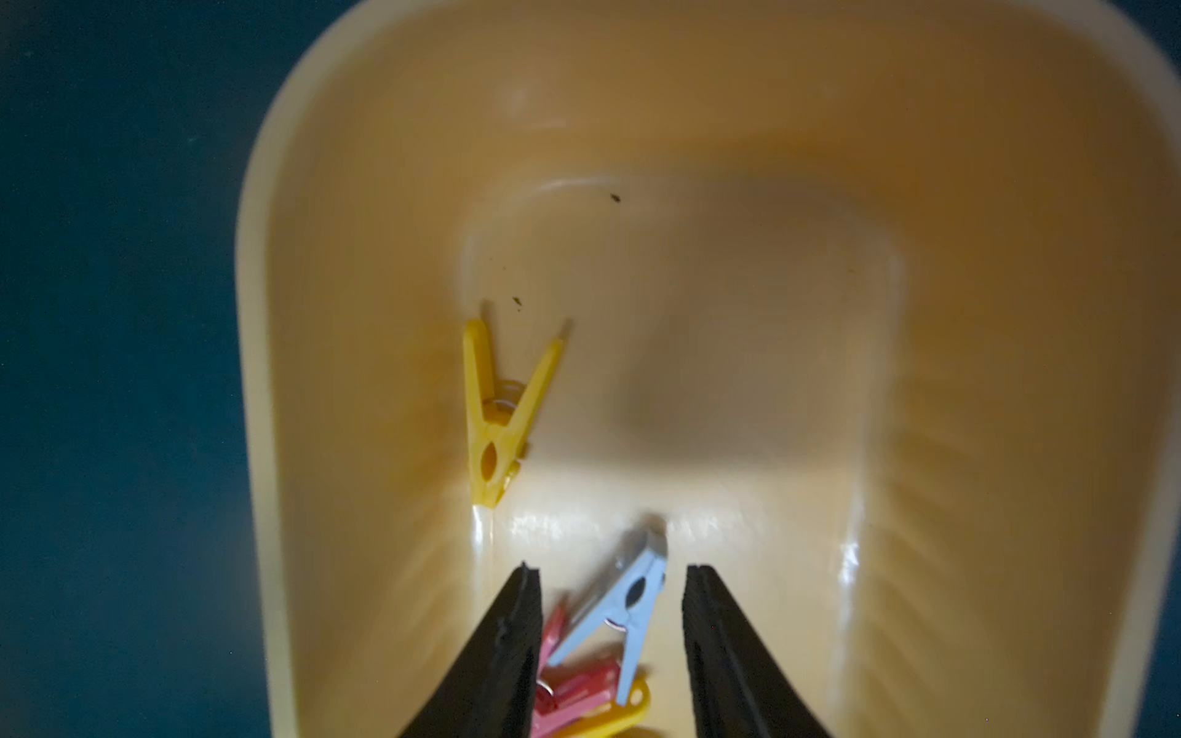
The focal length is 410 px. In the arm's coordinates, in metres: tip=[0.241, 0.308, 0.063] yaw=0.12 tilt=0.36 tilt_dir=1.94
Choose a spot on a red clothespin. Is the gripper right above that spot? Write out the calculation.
Red clothespin: pixel (574, 686)
Where the gripper would land: (621, 502)
Error right in the picture ≈ -0.016 m
Error up in the picture ≈ -0.064 m
Picture right, in the arm's axes = (cos(yaw), sin(yaw)) = (cos(0.12), sin(0.12)) = (0.993, 0.120)
Picture up, in the arm's axes = (-sin(yaw), cos(yaw)) = (-0.120, 0.993)
Move = error right × picture right + error up × picture up = -0.016 × (0.993, 0.120) + (-0.064) × (-0.120, 0.993) = (-0.008, -0.065) m
Goal = tip + move = (0.241, 0.308) + (-0.008, -0.065) = (0.233, 0.243) m
Length of the move = √((-0.008)² + (-0.065)²) = 0.065 m
Lined up (within 0.02 m)? 0.065 ≥ 0.02, so no
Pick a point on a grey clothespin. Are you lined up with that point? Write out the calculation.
Grey clothespin: pixel (622, 606)
Where the gripper would land: (621, 502)
Error right in the picture ≈ 0.001 m
Error up in the picture ≈ -0.032 m
Picture right, in the arm's axes = (cos(yaw), sin(yaw)) = (cos(0.12), sin(0.12)) = (0.993, 0.120)
Picture up, in the arm's axes = (-sin(yaw), cos(yaw)) = (-0.120, 0.993)
Move = error right × picture right + error up × picture up = 0.001 × (0.993, 0.120) + (-0.032) × (-0.120, 0.993) = (0.005, -0.032) m
Goal = tip + move = (0.241, 0.308) + (0.005, -0.032) = (0.246, 0.276) m
Length of the move = √(0.005² + (-0.032)²) = 0.032 m
Lined up (within 0.02 m)? 0.032 ≥ 0.02, so no
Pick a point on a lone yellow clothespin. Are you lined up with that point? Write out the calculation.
Lone yellow clothespin: pixel (501, 416)
Where the gripper would land: (621, 502)
Error right in the picture ≈ -0.041 m
Error up in the picture ≈ 0.029 m
Picture right, in the arm's axes = (cos(yaw), sin(yaw)) = (cos(0.12), sin(0.12)) = (0.993, 0.120)
Picture up, in the arm's axes = (-sin(yaw), cos(yaw)) = (-0.120, 0.993)
Move = error right × picture right + error up × picture up = -0.041 × (0.993, 0.120) + 0.029 × (-0.120, 0.993) = (-0.044, 0.024) m
Goal = tip + move = (0.241, 0.308) + (-0.044, 0.024) = (0.197, 0.332) m
Length of the move = √((-0.044)² + 0.024²) = 0.050 m
Lined up (within 0.02 m)? 0.050 ≥ 0.02, so no
